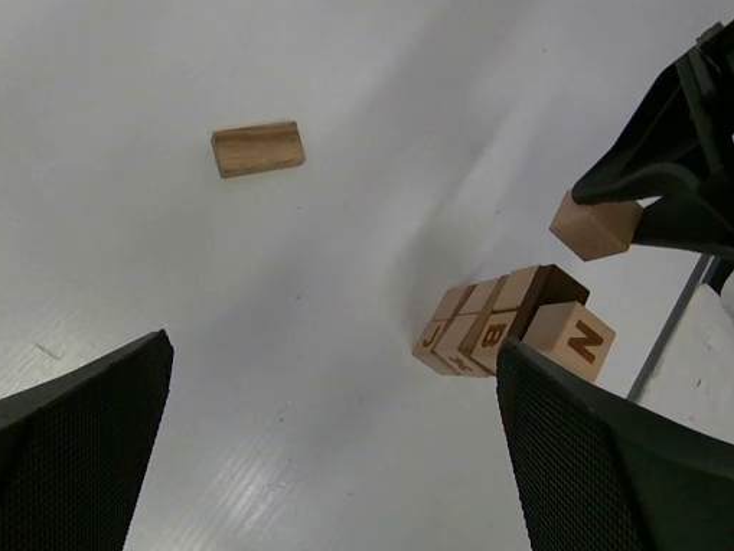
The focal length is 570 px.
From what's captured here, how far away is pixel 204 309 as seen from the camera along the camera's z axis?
14.71 inches

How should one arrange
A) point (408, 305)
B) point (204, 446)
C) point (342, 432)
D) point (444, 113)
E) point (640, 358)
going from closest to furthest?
1. point (204, 446)
2. point (342, 432)
3. point (408, 305)
4. point (444, 113)
5. point (640, 358)

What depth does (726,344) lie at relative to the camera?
53.9 centimetres

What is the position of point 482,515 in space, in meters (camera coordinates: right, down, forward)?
(0.088, 0.183, 0.429)

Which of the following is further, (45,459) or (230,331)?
(230,331)

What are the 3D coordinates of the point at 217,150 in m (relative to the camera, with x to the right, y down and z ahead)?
(-0.102, -0.084, 0.379)

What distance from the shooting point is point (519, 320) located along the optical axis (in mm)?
315

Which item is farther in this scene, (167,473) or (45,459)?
(167,473)

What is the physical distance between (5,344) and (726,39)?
1.309 ft

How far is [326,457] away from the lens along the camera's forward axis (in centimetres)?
39.1

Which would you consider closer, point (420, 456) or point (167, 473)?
point (167, 473)

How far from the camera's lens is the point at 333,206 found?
1.366 ft

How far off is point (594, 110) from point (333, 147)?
10.26 inches

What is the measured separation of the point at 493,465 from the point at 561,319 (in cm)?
19.9

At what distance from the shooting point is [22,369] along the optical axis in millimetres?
330

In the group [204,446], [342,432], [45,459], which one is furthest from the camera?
[342,432]

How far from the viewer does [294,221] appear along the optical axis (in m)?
0.404

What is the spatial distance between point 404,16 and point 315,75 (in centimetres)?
9.9

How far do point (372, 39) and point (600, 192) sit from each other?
253 mm

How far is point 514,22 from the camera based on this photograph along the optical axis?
50.1 centimetres

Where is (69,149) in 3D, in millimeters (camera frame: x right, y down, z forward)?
(-191, -81, 355)

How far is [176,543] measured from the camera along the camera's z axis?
349 mm

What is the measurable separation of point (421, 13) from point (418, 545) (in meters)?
0.417
